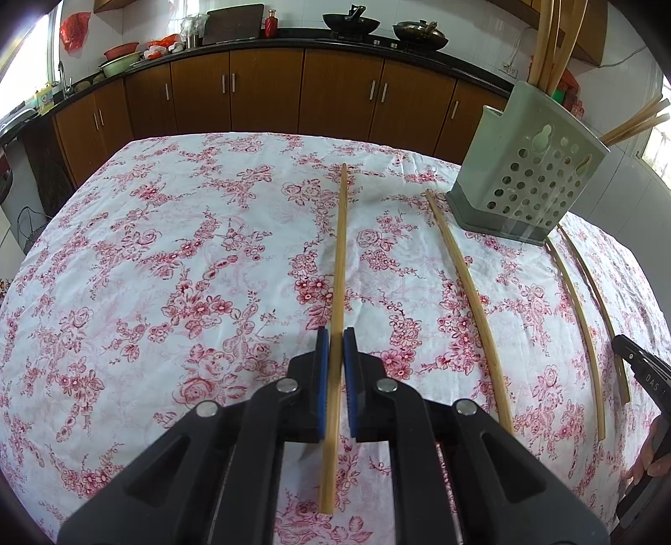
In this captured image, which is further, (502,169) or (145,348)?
(502,169)

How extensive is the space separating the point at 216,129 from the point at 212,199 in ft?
4.327

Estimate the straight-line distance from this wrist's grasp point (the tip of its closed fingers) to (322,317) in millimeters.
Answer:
14

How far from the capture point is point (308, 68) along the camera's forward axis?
0.905m

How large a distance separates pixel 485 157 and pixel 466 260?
0.085m

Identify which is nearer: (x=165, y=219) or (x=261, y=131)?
(x=165, y=219)

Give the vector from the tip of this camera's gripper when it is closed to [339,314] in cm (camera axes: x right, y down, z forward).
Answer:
(0.3, -1.3, 0.3)

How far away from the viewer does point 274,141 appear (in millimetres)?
261

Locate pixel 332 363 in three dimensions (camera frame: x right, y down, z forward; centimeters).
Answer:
(-0.1, 4.2, 11.6)

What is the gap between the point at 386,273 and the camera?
0.159m

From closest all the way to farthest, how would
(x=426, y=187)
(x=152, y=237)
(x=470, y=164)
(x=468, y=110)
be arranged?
(x=152, y=237), (x=470, y=164), (x=426, y=187), (x=468, y=110)

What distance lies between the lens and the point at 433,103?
0.995m

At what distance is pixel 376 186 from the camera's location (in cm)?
22.2

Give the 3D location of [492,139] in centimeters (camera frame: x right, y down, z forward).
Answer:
(12.2, -10.3, 15.1)

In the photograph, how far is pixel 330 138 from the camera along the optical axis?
28.1 cm

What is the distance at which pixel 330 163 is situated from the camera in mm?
240

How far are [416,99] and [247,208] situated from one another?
1227mm

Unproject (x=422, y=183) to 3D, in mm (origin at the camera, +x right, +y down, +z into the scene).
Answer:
(90, -91, 240)

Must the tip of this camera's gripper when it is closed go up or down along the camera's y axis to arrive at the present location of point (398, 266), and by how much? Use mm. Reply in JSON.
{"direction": "up", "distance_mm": 39}

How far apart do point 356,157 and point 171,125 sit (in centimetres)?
146.4

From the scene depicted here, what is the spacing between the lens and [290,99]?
103.5cm

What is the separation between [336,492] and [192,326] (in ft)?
0.349

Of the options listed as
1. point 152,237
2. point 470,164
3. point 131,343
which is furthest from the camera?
point 470,164

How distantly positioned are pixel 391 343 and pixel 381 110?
126.6cm

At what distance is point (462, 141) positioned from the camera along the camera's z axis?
1.132 metres

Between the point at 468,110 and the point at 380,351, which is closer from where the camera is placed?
the point at 380,351

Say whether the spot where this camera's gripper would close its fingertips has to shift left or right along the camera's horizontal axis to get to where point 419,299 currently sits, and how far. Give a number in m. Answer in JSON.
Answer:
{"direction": "right", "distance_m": 0.052}
